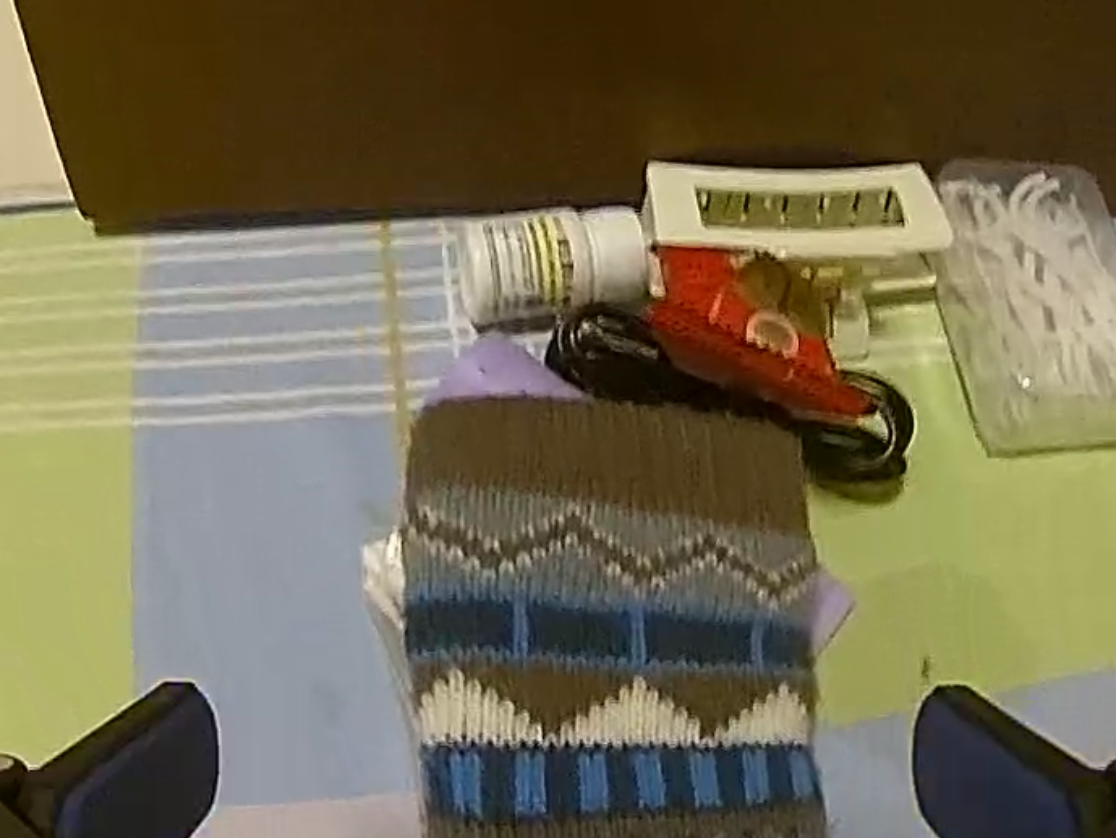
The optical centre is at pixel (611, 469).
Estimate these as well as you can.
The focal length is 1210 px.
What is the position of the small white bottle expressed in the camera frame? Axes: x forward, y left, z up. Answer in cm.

(31.0, 0.9, 3.6)

